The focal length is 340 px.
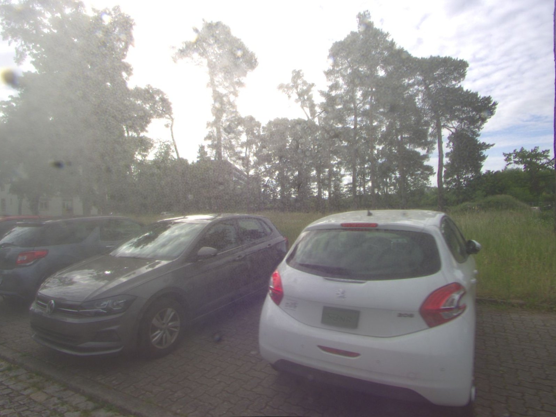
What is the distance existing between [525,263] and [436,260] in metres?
5.84

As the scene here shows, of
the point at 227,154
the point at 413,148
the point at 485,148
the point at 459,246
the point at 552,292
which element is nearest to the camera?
the point at 459,246

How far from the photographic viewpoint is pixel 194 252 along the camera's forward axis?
165 inches

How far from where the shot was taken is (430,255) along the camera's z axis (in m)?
2.52

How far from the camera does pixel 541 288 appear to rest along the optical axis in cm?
530

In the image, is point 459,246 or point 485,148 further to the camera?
point 485,148

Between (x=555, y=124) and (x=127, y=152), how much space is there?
1247 inches

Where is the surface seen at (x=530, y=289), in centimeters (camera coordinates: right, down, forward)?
(379, 117, 522)

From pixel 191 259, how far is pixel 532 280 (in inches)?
218

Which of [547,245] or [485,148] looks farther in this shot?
[485,148]

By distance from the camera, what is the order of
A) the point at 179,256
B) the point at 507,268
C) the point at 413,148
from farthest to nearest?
the point at 413,148, the point at 507,268, the point at 179,256

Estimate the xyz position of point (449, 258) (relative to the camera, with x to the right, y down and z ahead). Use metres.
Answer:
(1.26, 0.36, 2.56)

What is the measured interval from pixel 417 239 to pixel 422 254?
10.1 inches

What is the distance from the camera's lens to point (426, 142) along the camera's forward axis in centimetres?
4581

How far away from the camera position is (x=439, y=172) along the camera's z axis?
42.1 meters

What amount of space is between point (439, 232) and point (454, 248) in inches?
7.8

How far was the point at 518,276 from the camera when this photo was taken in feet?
18.7

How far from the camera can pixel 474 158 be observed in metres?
40.0

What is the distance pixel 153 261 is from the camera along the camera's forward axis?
3.88 meters

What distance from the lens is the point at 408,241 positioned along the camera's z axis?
105 inches

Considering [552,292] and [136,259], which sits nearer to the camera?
[136,259]

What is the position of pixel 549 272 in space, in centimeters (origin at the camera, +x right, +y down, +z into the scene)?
(426, 97, 549)

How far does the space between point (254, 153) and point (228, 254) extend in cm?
5110
